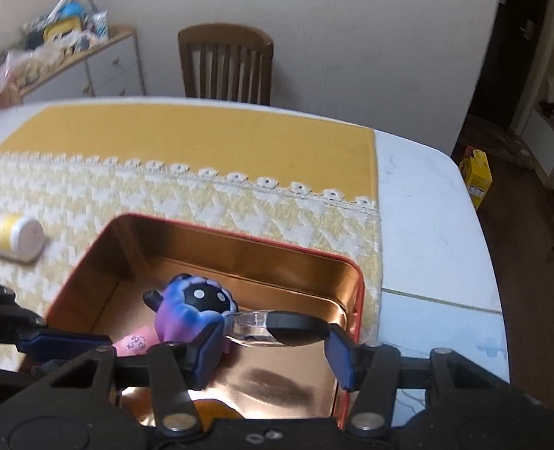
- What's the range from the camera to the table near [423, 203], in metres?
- Approx. 0.335 metres
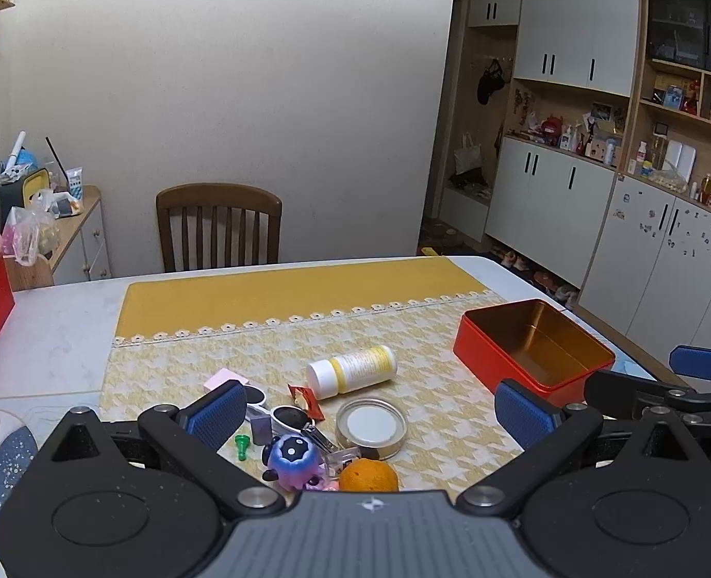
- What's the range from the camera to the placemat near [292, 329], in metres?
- Approx. 0.569 metres
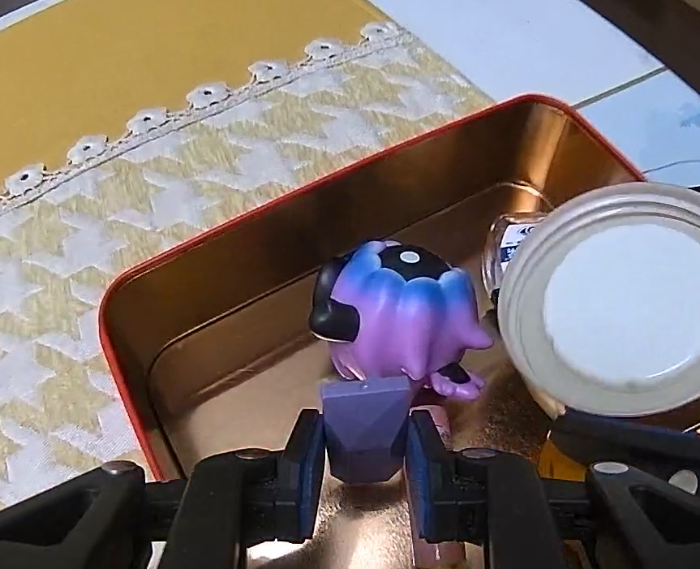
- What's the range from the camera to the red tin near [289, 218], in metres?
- Approx. 0.198 metres
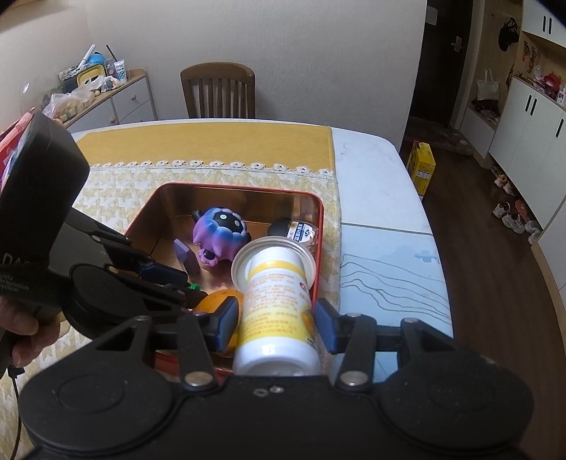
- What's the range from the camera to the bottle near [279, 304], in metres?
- Approx. 0.140 metres
